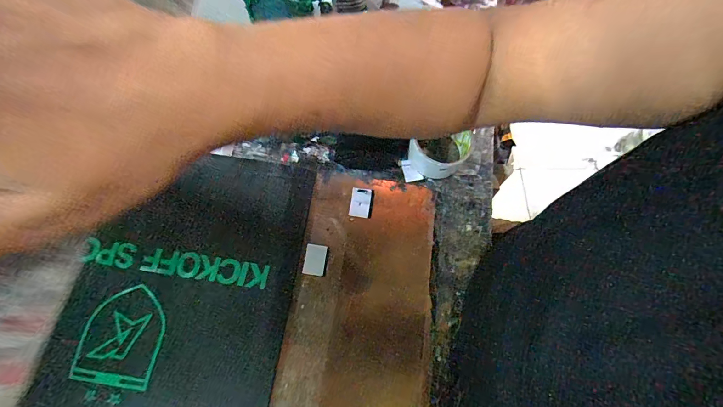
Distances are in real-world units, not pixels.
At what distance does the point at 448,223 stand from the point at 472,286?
0.295 feet

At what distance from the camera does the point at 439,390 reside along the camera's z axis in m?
0.39

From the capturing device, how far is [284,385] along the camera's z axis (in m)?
0.40

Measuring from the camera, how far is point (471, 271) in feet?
1.46

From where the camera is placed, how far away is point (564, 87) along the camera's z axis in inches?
8.92

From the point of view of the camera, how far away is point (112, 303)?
41.4 centimetres

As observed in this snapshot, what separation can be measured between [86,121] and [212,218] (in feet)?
1.14

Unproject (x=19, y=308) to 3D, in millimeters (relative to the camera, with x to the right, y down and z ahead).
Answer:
(-128, 39, 127)

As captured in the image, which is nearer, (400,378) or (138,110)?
(138,110)

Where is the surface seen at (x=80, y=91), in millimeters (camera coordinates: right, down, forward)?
(-91, -37, 111)

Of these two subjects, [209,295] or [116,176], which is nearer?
[116,176]

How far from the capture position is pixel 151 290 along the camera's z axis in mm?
422

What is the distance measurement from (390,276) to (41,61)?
0.40 meters

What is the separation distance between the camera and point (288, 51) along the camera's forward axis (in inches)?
6.49

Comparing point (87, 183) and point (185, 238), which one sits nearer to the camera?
point (87, 183)

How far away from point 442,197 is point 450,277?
112 millimetres

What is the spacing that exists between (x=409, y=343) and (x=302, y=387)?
136 millimetres

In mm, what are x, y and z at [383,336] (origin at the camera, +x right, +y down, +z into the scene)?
(27, 165, 424)

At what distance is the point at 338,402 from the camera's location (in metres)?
0.39

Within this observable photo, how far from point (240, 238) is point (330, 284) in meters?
0.13

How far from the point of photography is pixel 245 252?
0.44 meters
